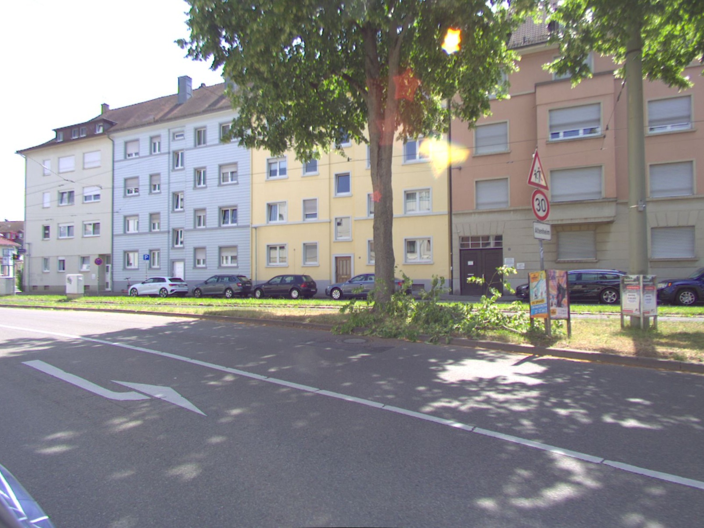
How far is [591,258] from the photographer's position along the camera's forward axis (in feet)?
75.0

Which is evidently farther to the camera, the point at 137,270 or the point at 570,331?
the point at 137,270

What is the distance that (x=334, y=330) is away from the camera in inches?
389

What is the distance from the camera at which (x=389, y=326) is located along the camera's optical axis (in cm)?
946

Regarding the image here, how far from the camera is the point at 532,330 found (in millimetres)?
7857

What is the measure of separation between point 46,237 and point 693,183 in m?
50.1

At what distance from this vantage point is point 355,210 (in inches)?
1122

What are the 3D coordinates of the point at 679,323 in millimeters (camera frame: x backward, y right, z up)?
(-9851, 7348, -1284)

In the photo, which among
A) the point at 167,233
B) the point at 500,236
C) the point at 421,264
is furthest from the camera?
the point at 167,233

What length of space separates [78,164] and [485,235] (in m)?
36.0

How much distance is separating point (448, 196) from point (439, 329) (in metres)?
18.5

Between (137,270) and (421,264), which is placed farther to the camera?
(137,270)

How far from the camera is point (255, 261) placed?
31388 mm

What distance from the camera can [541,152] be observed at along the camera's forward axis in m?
8.25

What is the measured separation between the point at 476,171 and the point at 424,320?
59.0 feet

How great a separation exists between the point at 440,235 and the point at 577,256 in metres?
7.36

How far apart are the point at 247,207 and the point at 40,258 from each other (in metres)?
24.4

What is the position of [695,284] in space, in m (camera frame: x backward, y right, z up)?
(-17.56, 13.75, -0.78)

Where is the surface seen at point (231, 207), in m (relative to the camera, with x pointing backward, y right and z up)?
(-32.83, -9.03, 4.12)

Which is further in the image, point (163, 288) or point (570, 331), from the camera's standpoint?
point (163, 288)

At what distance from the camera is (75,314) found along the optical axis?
617 inches

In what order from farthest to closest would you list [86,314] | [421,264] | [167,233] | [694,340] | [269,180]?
[167,233] > [269,180] > [421,264] > [86,314] > [694,340]

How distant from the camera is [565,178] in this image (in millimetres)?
22844
